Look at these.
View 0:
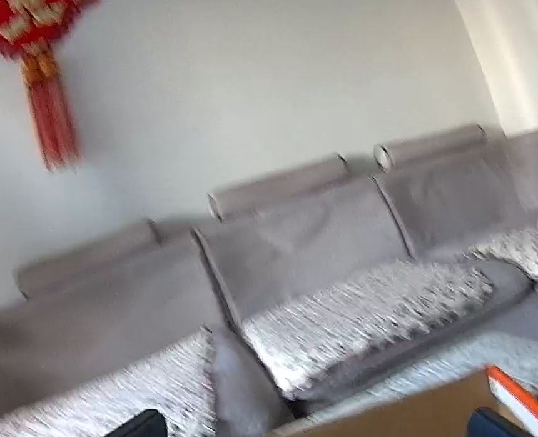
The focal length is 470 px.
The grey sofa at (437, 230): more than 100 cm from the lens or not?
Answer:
yes
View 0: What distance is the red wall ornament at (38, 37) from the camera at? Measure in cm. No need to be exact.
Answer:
about 139 cm
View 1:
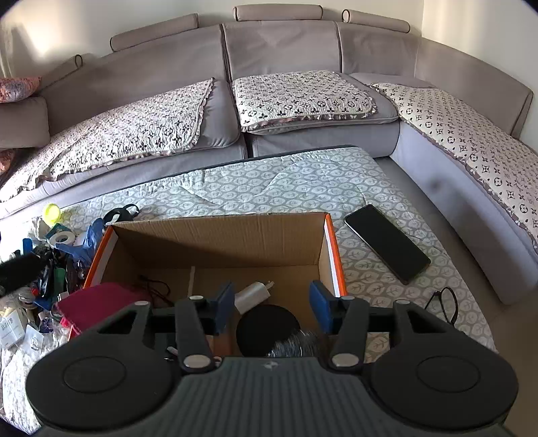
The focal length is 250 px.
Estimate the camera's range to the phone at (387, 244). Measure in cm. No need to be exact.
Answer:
about 32 cm
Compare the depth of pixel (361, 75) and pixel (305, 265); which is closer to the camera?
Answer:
pixel (305, 265)
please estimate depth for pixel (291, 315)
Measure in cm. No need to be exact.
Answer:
about 25 cm
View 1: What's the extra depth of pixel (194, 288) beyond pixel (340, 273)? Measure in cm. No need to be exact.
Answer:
about 9 cm
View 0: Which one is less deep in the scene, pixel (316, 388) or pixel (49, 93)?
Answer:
pixel (316, 388)
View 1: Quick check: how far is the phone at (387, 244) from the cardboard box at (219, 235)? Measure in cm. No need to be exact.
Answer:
about 22 cm
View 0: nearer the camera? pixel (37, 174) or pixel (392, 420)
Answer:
pixel (392, 420)
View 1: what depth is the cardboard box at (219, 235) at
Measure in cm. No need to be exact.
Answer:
about 26 cm
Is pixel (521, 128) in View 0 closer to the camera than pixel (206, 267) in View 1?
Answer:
no
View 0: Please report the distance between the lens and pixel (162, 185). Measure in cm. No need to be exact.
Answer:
about 145 cm
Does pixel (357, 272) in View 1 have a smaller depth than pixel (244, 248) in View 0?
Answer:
yes
